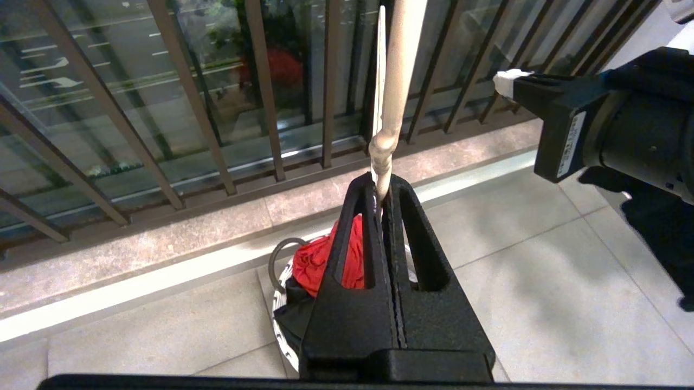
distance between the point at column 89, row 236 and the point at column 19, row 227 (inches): 5
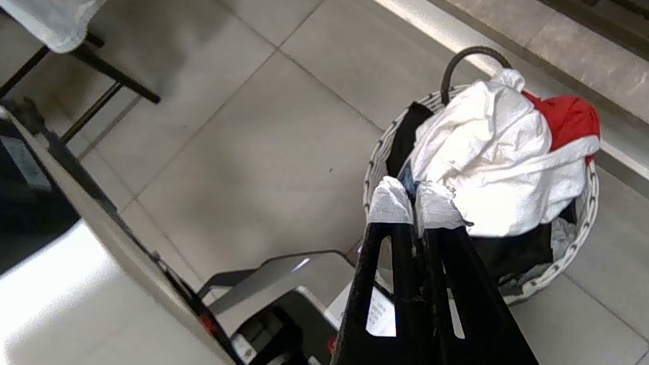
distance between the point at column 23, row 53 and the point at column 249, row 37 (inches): 31
